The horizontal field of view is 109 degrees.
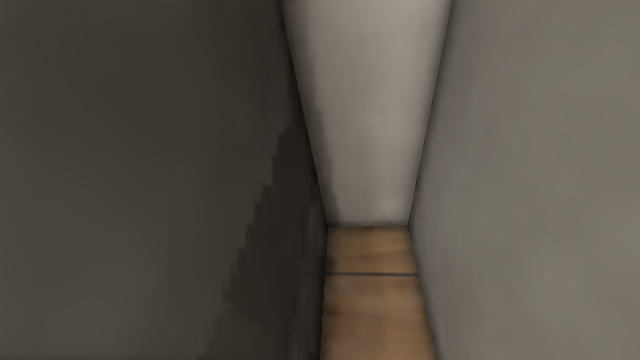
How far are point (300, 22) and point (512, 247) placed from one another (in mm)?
262

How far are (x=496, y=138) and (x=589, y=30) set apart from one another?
0.073m

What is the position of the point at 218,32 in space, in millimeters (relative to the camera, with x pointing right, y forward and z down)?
(-51, 117, -75)

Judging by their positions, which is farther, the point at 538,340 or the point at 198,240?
the point at 538,340

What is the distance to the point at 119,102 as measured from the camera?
0.065 metres

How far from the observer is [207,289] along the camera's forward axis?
0.323 ft

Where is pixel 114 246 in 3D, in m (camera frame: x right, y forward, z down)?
(-0.055, 0.062, 0.018)

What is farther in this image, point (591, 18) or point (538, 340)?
point (538, 340)

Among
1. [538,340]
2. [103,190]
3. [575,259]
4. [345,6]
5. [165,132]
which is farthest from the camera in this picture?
[345,6]

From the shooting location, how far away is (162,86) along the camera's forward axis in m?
0.080

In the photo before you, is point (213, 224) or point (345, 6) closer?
point (213, 224)

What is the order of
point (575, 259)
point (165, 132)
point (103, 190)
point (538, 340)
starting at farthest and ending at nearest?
point (538, 340) → point (575, 259) → point (165, 132) → point (103, 190)

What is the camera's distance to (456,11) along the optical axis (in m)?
0.205

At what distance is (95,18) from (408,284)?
0.440m

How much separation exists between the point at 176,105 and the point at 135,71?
1.7 cm

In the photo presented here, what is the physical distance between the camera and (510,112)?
5.56 inches

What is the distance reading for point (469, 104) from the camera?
0.191m

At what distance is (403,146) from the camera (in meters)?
0.330

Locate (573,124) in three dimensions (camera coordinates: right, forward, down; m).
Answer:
(0.111, 0.101, -0.024)

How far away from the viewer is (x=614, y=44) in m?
0.084

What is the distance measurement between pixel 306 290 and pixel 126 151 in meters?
0.251

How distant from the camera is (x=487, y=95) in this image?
0.539 feet

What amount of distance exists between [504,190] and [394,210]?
0.286 metres
